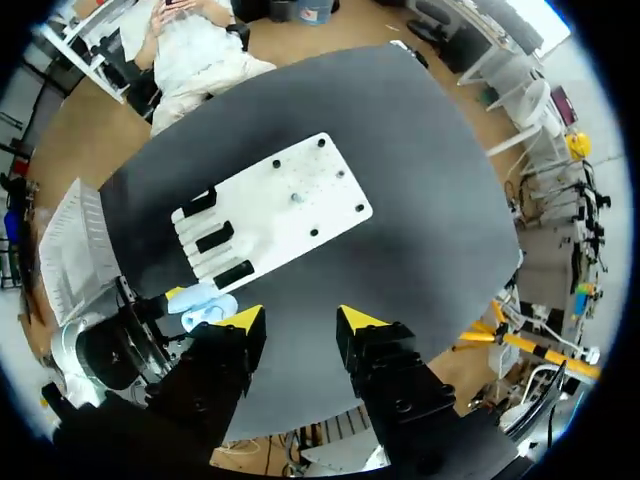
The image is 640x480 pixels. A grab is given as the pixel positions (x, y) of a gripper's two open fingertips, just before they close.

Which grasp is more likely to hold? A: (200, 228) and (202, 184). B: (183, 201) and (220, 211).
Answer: A

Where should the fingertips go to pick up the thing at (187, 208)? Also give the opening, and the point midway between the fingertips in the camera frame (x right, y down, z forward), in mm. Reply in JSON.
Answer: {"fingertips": [[199, 192], [208, 216]], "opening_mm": 43, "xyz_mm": [-163, -46, 301]}

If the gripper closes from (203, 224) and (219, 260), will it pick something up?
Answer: Yes

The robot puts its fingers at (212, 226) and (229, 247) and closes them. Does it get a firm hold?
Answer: Yes

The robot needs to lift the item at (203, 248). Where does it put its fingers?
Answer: [[213, 225], [225, 250]]

